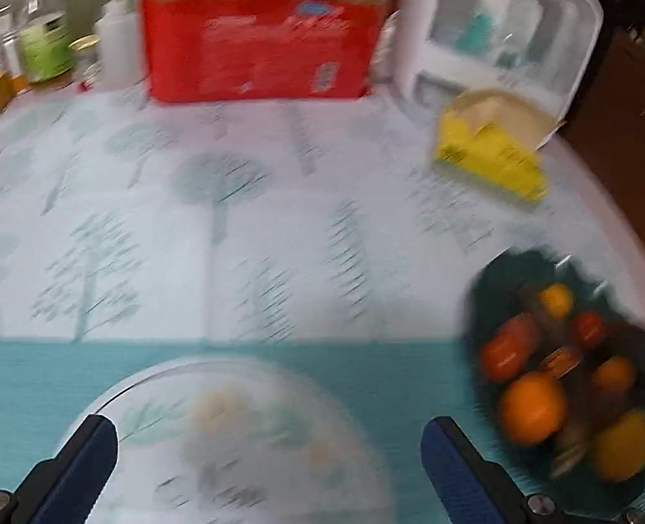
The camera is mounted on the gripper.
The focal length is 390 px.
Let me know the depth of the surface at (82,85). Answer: about 44.5 cm
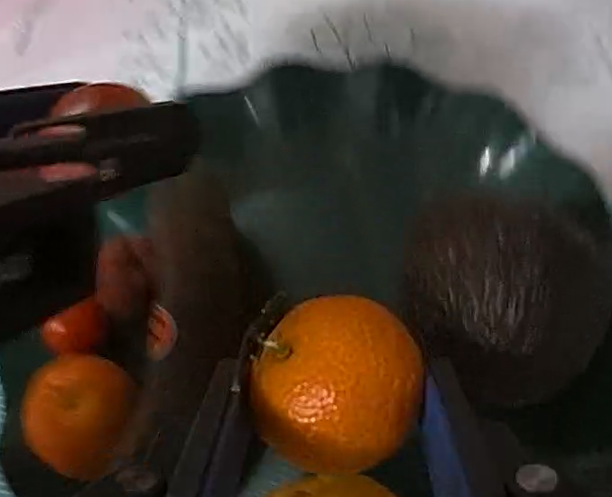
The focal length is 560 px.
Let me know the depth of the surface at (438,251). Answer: about 14.7 cm
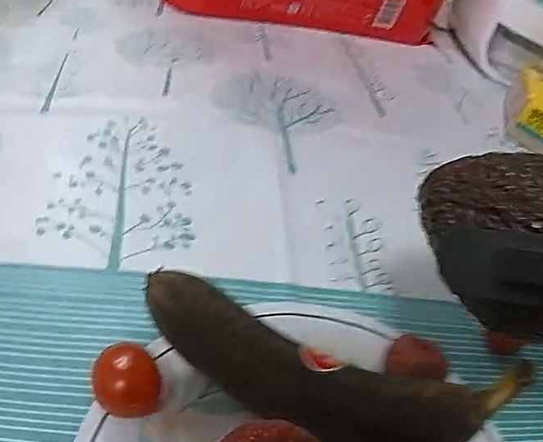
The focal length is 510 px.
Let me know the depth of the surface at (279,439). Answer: about 9.8 cm
